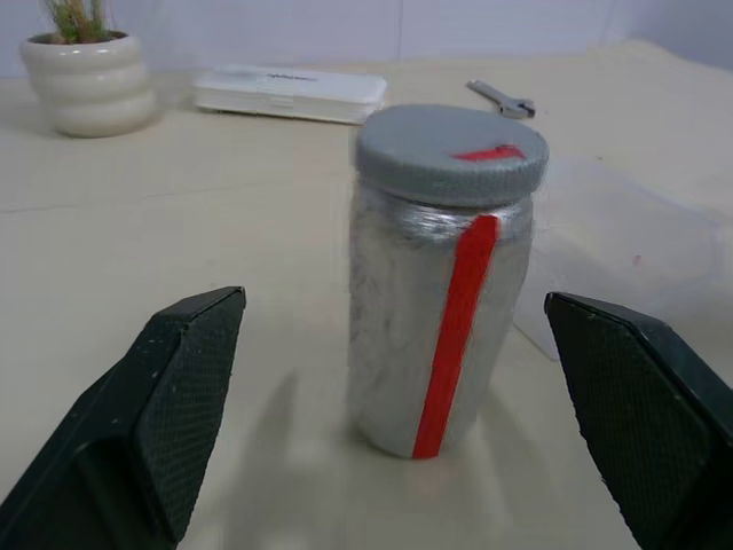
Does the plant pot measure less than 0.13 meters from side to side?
yes
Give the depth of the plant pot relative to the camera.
0.363 meters
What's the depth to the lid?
0.108 meters
